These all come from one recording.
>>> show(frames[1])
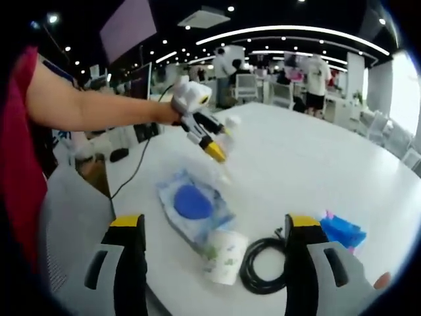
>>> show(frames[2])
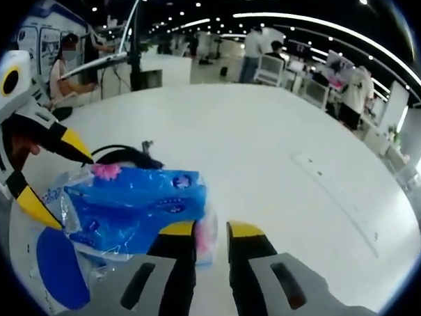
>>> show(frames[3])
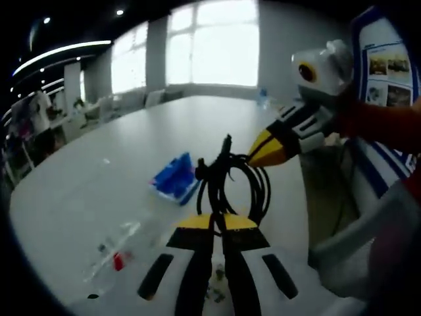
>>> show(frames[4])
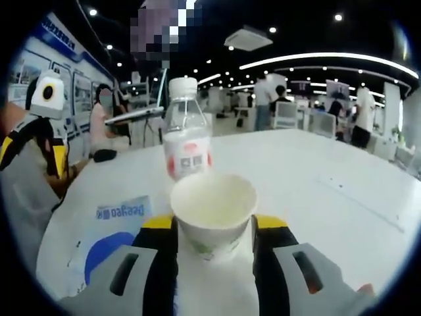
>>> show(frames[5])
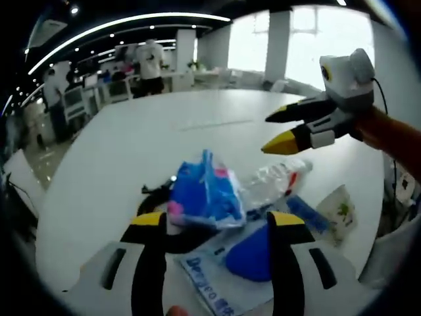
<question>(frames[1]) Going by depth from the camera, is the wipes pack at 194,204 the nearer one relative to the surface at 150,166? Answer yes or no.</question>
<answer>Yes</answer>
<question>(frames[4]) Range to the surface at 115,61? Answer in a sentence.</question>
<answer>The distance between the lens and the surface at 115,61 is 2.638 m.</answer>
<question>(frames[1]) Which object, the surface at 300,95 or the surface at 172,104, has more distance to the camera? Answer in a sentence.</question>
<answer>Of the surface at 300,95 and the surface at 172,104, the one farther from the camera is the surface at 300,95.</answer>
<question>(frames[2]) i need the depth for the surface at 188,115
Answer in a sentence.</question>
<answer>The estimated depth of the surface at 188,115 from the camera is 0.315 m.</answer>
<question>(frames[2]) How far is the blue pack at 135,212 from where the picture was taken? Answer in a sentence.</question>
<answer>The blue pack at 135,212 appears at a camera distance of 0.102 m.</answer>
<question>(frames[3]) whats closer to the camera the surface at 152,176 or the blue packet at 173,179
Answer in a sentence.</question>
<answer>Of the surface at 152,176 and the blue packet at 173,179, the one in front from the camera's view is the blue packet at 173,179.</answer>
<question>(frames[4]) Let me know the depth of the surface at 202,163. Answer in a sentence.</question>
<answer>Judging by eye, the surface at 202,163 is 0.156 m from the camera.</answer>
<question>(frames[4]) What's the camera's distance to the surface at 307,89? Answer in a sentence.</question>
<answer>The scene depth at the surface at 307,89 is 2.346 m.</answer>
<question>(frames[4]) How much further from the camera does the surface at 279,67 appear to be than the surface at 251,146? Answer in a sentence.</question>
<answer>The front-to-back separation from the surface at 251,146 back to the surface at 279,67 is 3.467 m.</answer>
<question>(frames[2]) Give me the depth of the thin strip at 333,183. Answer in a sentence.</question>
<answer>Along the camera's viewing axis, the thin strip at 333,183 is 0.203 m out.</answer>
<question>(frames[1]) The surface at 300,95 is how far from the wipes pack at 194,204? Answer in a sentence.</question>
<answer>In the real scene, the wipes pack at 194,204 and the surface at 300,95 are separated by 2.753 m, point to point.</answer>
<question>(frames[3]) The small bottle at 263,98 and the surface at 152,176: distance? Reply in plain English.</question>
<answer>Straight-line distance, the small bottle at 263,98 to the surface at 152,176: 1.310 m.</answer>
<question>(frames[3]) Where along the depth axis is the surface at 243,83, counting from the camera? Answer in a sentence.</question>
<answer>Seen from the camera, the surface at 243,83 lies at a depth of 1.985 m.</answer>
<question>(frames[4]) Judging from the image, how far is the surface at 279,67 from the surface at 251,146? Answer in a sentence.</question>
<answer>The surface at 279,67 and the surface at 251,146 are 5.219 m apart.</answer>
